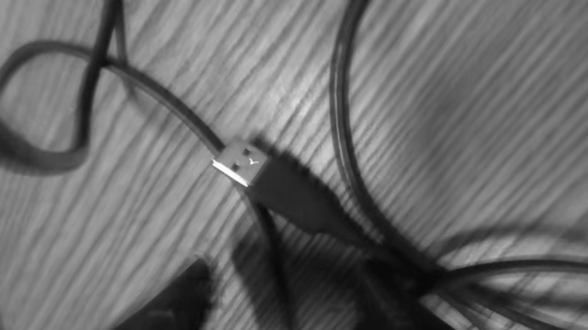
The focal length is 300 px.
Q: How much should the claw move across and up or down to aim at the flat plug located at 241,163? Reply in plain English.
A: You'd go 0.017 m to the left and 0.028 m up.
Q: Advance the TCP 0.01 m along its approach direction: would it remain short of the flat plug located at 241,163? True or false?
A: true
